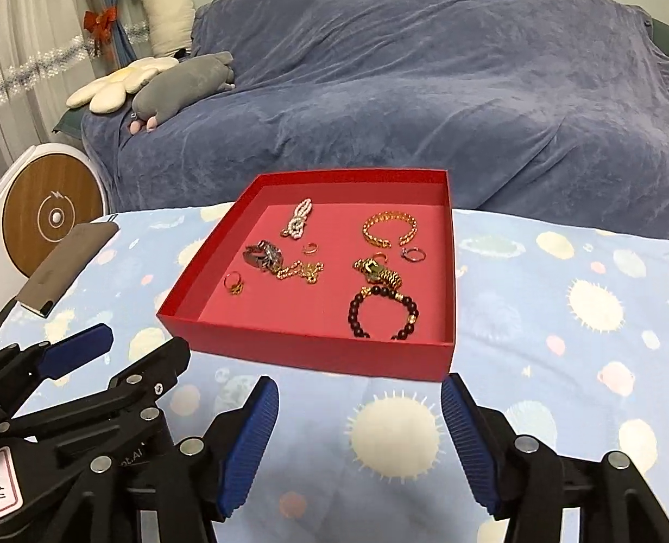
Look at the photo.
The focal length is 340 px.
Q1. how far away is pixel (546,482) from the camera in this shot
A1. 53 millimetres

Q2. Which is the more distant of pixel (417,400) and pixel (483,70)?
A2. Pixel (483,70)

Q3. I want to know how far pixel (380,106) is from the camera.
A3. 744 millimetres

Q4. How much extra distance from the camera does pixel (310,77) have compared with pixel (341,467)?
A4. 835 millimetres

